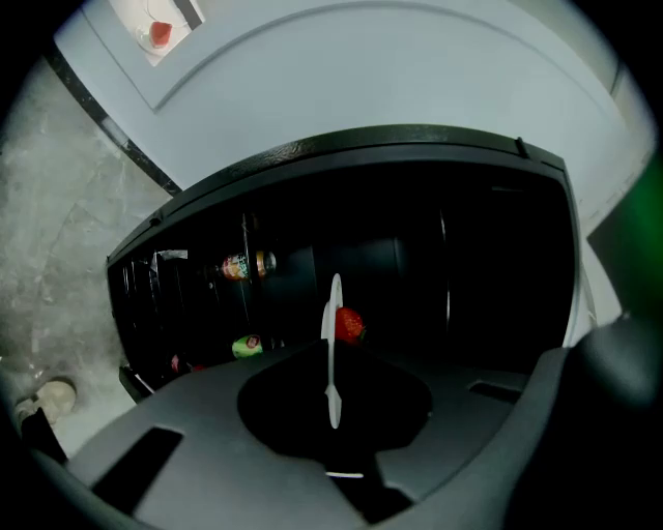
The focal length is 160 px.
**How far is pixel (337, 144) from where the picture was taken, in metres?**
about 0.102 metres

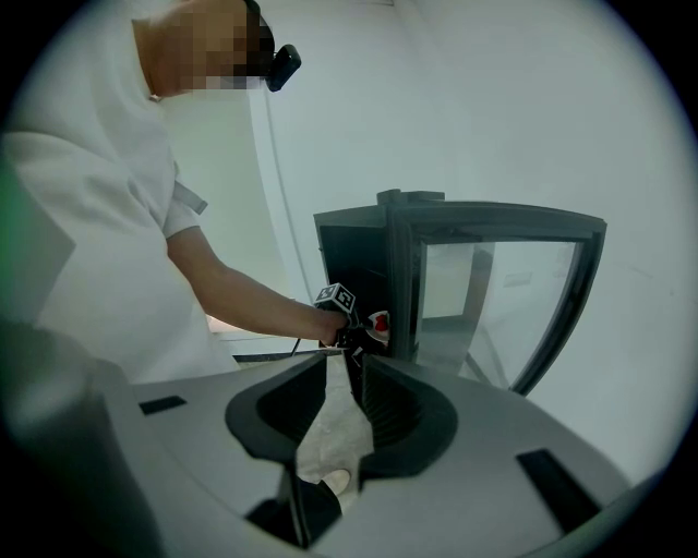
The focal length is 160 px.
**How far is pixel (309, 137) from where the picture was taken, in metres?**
about 0.678 metres

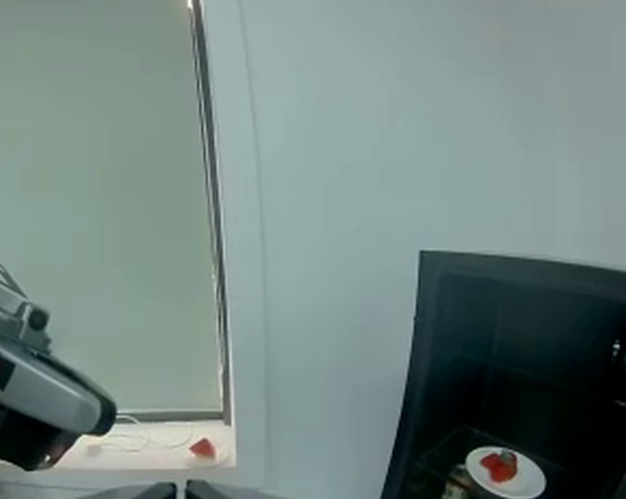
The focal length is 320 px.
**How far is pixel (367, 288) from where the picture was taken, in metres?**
about 0.947 metres

